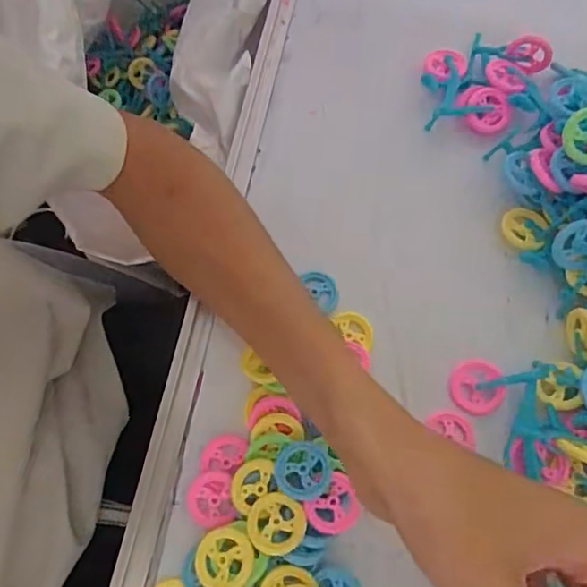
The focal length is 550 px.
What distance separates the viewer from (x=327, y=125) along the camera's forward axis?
0.392m

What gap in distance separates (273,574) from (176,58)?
0.355m

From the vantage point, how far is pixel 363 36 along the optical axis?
0.416 meters

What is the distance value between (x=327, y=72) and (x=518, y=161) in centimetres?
15.3

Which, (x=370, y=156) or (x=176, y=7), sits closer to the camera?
(x=370, y=156)

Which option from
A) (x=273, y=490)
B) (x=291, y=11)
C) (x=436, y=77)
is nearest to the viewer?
(x=273, y=490)

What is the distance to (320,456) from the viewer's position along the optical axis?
0.294 m

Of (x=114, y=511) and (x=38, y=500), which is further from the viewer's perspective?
(x=114, y=511)

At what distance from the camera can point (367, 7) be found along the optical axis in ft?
1.393

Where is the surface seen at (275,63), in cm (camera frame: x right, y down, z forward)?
(-1.3, -16.9, 40.5)

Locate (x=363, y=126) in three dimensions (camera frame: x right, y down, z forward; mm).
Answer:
(49, -118, 389)

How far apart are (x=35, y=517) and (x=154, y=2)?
512 mm

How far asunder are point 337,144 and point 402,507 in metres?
0.257

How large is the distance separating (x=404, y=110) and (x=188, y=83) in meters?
0.157

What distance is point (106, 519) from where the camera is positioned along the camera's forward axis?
0.416 metres

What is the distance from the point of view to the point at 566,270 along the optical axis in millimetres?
316

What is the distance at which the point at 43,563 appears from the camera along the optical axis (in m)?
0.365

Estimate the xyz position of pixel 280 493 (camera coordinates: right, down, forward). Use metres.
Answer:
(-0.007, 0.105, 0.290)

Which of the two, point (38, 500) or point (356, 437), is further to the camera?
point (38, 500)

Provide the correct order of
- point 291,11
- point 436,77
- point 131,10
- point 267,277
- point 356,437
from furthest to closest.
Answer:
1. point 131,10
2. point 291,11
3. point 436,77
4. point 267,277
5. point 356,437

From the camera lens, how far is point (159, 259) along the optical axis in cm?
32.7

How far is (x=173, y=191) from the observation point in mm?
298

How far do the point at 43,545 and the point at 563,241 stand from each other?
377 millimetres
